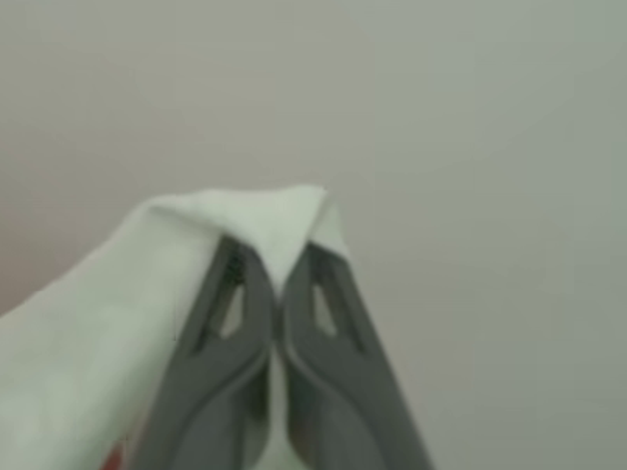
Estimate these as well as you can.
What's the camera's distance to the point at (215, 8)? Use cm.
Answer:
31.1 cm
In this picture, how far from the camera is the point at (537, 83)? Use cm.
Answer:
28.9 cm
Let me know the depth of the point at (588, 259). Use cm.
Answer:
31.5 cm
Work out how far the point at (506, 330) is from the camera's viewpoint. Use cm.
Answer:
34.1 cm
Distance from camera to the point at (75, 25): does it exceed 53 cm?
Answer:
No
Please report the distance between the lens and the point at (338, 161). Use cm.
Answer:
32.7 cm
does the point at (472, 136) exceed 54 cm in distance from the camera
Answer:
No
